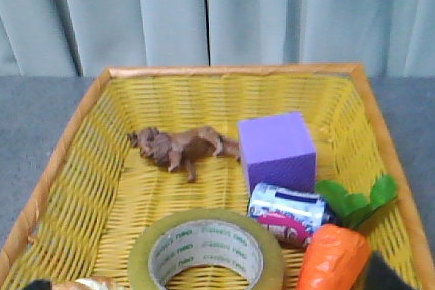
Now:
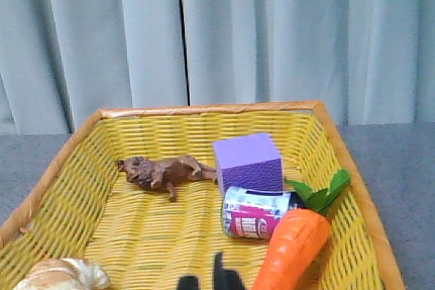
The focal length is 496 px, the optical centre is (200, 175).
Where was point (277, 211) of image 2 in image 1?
[309, 223]
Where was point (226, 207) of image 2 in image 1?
[252, 209]
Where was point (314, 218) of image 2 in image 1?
[353, 243]
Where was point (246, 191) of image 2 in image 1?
[275, 193]
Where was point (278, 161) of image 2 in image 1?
[311, 155]
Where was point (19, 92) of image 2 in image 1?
[20, 30]
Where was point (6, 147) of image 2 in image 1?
[10, 92]
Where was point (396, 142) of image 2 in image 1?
out of view
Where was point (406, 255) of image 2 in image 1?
out of view
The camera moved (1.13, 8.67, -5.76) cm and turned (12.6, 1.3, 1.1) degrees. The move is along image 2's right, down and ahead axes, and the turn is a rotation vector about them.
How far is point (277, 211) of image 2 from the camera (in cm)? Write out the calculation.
In image 1: (309, 223)
Lens distortion: small
Without the rotation = (309, 223) rotated by (-12.6, -1.3, -1.1) degrees = (304, 335)
Parallax in y = 335 - 211 = 124 px
Pixels from centre = 335 - 175 = 160 px
Depth = (focal length · move down - pixels from centre · move ahead) / parallax = (496 · 8.67 - 160 · (-5.76)) / 124 = (4300.32 - (-921.6)) / 124 = 5221.92 / 124 = 42.1 cm
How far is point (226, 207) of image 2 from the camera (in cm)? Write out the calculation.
In image 1: (252, 209)
Lens distortion: small
Without the rotation = (252, 209) rotated by (-12.6, -1.3, -1.1) degrees = (244, 321)
Parallax in y = 321 - 207 = 114 px
Pixels from centre = 321 - 175 = 146 px
Depth = (focal length · move down - pixels from centre · move ahead) / parallax = (496 · 8.67 - 146 · (-5.76)) / 114 = (4300.32 - (-840.96)) / 114 = 5141.28 / 114 = 45.1 cm
